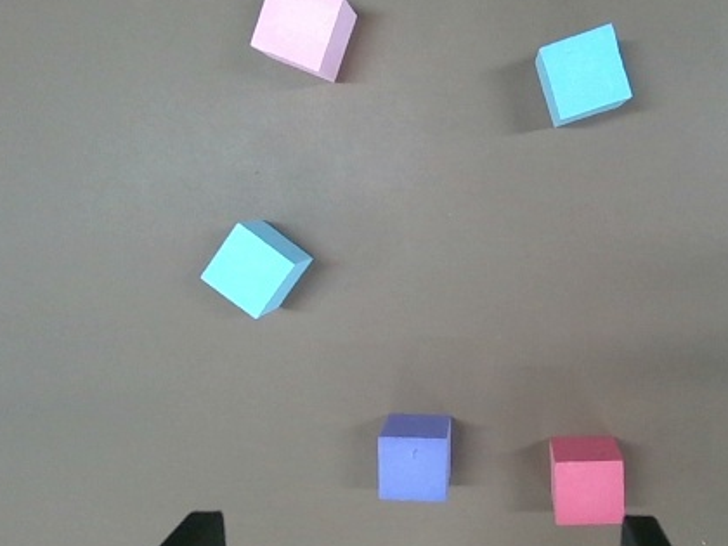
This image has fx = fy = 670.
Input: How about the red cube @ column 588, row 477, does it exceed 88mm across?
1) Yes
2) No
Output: 2) No
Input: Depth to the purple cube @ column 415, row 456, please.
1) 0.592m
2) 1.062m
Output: 1) 0.592m
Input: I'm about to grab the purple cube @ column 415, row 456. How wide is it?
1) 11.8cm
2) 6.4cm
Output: 2) 6.4cm
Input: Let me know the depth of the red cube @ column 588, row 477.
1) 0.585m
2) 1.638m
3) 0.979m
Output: 1) 0.585m
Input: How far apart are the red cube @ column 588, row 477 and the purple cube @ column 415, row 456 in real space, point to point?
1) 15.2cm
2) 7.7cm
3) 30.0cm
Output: 1) 15.2cm
